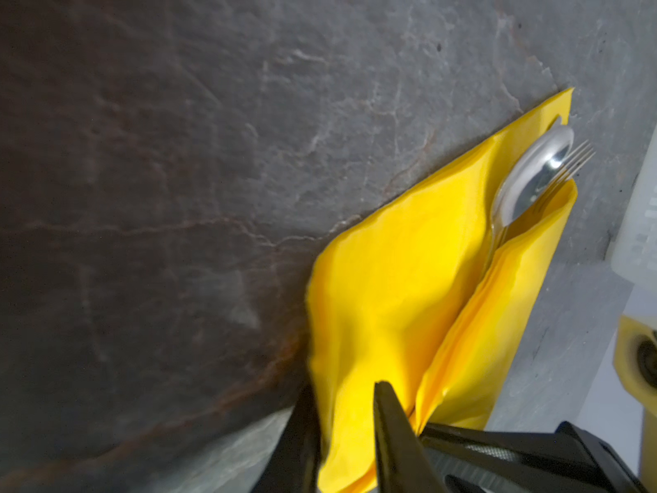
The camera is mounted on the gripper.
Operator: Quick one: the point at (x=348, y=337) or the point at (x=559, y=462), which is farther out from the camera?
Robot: the point at (x=559, y=462)
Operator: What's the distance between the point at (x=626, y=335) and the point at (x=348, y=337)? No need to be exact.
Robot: 13 cm
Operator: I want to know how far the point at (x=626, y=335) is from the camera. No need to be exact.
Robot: 12 cm
